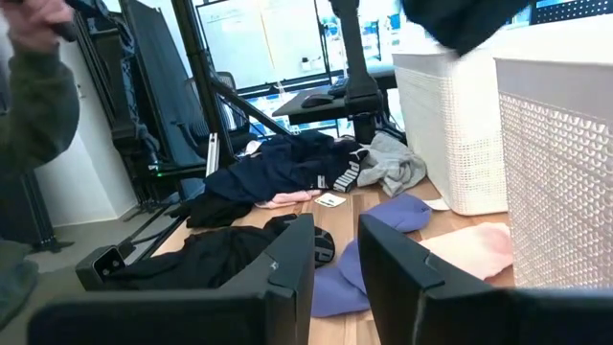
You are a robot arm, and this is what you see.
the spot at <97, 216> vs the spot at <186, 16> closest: the spot at <186, 16>
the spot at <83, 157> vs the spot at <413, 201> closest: the spot at <413, 201>
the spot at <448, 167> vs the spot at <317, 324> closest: the spot at <317, 324>
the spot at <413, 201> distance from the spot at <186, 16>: 60.4 centimeters
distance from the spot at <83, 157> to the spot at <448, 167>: 323.7 centimeters
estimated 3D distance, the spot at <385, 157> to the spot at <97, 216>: 334.1 centimeters
